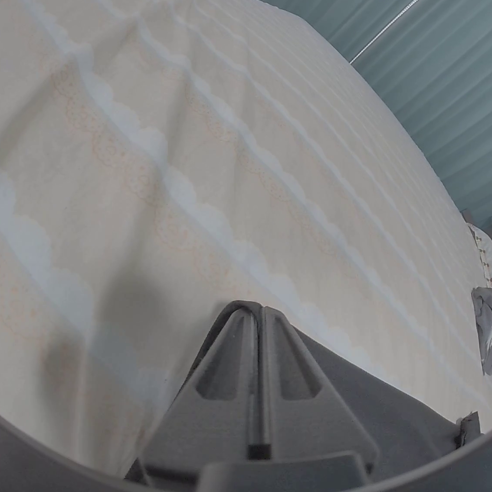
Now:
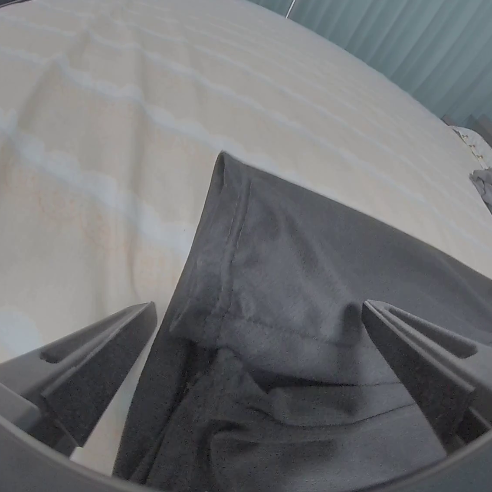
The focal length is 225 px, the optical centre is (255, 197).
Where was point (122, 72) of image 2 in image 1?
[154, 100]
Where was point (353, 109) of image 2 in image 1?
[392, 205]
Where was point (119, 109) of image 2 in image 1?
[128, 168]
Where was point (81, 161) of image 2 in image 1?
[55, 248]
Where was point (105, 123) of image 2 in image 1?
[103, 186]
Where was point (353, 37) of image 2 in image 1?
[407, 104]
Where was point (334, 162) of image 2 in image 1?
[357, 286]
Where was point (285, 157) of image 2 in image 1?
[309, 279]
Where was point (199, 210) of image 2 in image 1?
[188, 360]
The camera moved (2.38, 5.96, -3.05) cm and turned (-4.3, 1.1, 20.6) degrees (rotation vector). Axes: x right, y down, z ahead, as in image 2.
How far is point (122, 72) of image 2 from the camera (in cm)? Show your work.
Match in image 1: (154, 100)
Lens distortion: too large to triangulate
Depth: about 15.5 cm
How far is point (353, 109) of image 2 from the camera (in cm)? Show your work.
Match in image 1: (392, 205)
Lens distortion: too large to triangulate
Depth: about 32.6 cm
